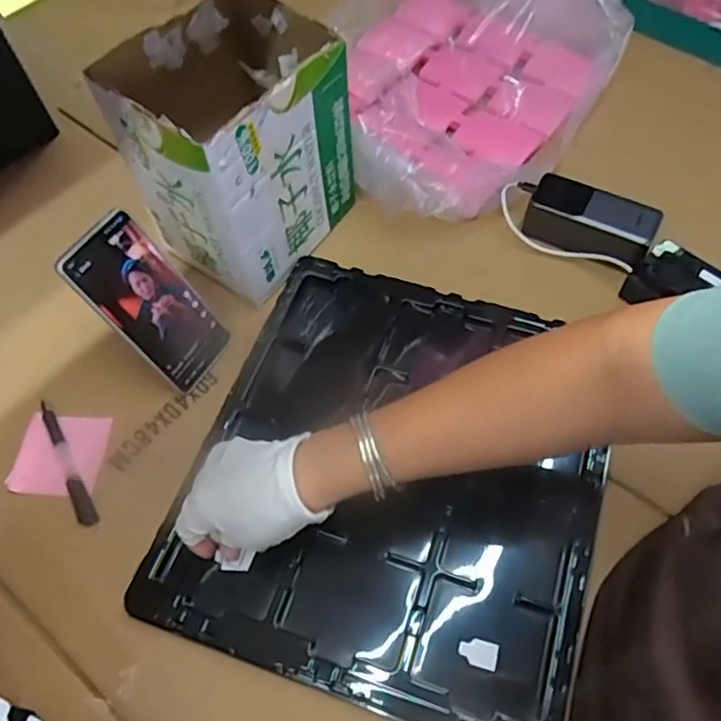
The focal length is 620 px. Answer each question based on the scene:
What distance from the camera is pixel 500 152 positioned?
753mm

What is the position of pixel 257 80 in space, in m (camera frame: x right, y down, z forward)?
(-0.109, -0.294, 0.664)

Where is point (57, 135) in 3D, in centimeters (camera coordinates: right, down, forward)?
(-38.2, -28.4, 80.0)

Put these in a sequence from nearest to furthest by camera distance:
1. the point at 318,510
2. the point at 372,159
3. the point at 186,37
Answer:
the point at 318,510
the point at 186,37
the point at 372,159

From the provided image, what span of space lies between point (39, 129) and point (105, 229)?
36.0 cm

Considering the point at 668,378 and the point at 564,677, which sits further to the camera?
the point at 564,677

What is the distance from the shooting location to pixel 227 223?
543mm

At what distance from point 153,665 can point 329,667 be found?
0.138m

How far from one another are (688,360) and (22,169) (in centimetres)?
78.1

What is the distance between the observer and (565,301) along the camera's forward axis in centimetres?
68.1

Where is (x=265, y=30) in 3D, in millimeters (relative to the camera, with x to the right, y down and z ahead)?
(-92, -318, 608)

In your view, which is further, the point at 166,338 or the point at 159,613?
the point at 166,338

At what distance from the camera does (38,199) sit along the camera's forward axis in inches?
31.29

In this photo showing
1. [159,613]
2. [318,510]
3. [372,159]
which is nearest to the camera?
[318,510]

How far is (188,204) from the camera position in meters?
0.561

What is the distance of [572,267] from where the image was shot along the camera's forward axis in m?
0.664

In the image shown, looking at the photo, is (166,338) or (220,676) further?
(166,338)

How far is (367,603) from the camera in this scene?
48.6 centimetres

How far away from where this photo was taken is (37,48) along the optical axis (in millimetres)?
762

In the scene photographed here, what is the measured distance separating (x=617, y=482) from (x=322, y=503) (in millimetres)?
269

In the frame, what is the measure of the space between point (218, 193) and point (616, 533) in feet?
1.398

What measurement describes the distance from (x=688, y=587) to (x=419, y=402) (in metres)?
0.193

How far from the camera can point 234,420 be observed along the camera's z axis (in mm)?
579
